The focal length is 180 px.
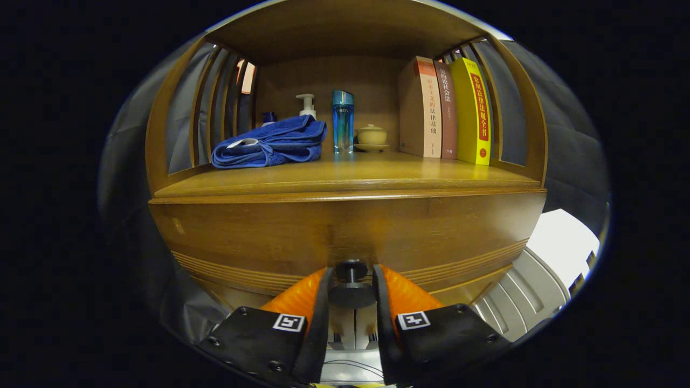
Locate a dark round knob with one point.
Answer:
(351,282)

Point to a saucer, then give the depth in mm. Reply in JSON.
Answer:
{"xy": [372, 147], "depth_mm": 392}

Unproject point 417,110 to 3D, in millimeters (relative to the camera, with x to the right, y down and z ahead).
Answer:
(142, -219, 307)

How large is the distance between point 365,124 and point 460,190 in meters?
0.39

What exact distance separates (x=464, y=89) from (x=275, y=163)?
0.39 metres

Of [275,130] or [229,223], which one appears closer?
[229,223]

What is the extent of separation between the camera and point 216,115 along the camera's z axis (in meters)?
0.24

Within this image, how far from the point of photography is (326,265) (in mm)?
139

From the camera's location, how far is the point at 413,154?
0.36 m

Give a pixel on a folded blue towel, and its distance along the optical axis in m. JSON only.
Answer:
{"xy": [272, 144], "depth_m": 0.211}

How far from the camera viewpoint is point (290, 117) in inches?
16.52

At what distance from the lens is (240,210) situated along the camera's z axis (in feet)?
0.39

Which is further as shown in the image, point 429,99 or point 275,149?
point 429,99

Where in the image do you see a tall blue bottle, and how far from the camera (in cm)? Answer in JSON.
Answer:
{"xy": [343, 121], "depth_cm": 38.4}

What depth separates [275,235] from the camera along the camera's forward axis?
127 mm

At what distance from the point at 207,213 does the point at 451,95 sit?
0.46m

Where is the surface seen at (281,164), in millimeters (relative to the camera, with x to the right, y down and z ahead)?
(-98, -60, 235)

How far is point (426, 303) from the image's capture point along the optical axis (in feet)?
0.25

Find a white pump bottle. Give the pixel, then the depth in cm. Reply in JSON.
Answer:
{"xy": [306, 105], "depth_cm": 38.5}

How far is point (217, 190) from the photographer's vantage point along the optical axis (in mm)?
124

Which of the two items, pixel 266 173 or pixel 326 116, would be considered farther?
pixel 326 116

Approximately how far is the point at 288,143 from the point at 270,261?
0.558 ft

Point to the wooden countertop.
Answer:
[378,172]
